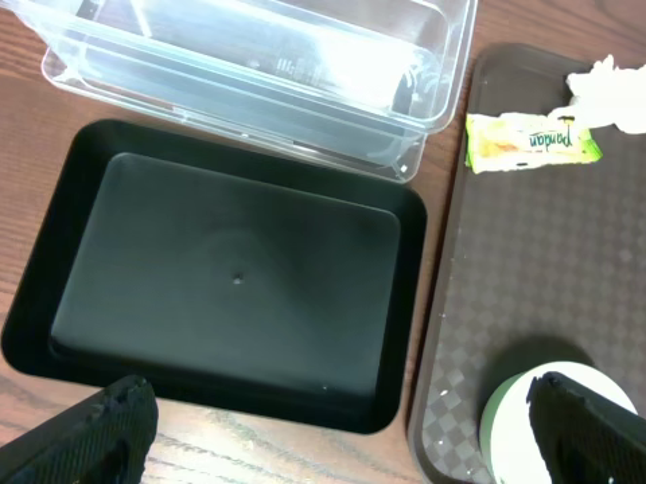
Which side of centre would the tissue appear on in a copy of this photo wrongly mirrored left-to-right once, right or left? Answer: Left.
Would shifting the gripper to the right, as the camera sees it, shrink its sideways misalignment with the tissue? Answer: Yes.
